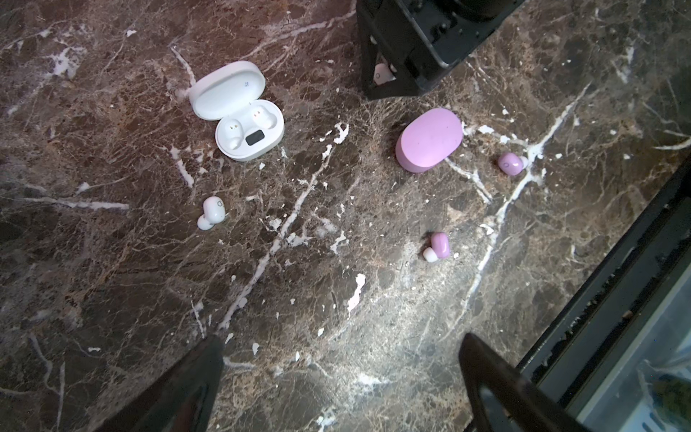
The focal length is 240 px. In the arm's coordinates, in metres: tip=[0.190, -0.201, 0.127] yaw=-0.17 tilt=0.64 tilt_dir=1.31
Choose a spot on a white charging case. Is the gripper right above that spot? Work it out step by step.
White charging case: pixel (240, 112)
Where the gripper would land: (327, 297)
Error right in the picture ≈ -0.075 m
Error up in the picture ≈ 0.145 m
Picture right, in the arm's axes = (cos(yaw), sin(yaw)) = (cos(-0.17), sin(-0.17)) = (0.986, -0.169)
Picture up, in the arm's axes = (-sin(yaw), cos(yaw)) = (0.169, 0.986)
Move = error right * picture right + error up * picture up = -0.075 * (0.986, -0.169) + 0.145 * (0.169, 0.986) = (-0.049, 0.156) m
New position = tip + move = (0.190, -0.201) + (-0.049, 0.156) = (0.141, -0.045) m
Distance to move = sqrt((-0.049)^2 + 0.156^2) = 0.164 m
Lined up (within 0.02 m)? 0.164 >= 0.02, so no
